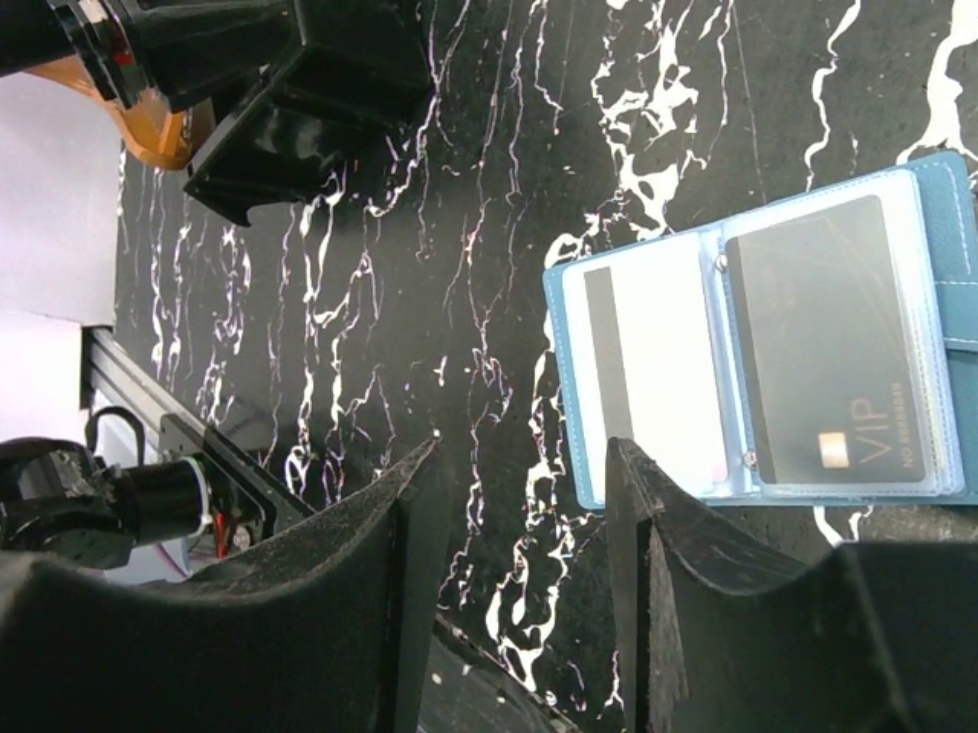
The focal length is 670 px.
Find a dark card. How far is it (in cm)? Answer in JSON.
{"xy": [813, 283], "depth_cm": 20.8}
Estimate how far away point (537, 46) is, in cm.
29.5
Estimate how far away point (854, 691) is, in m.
0.04
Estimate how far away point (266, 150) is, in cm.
34.8
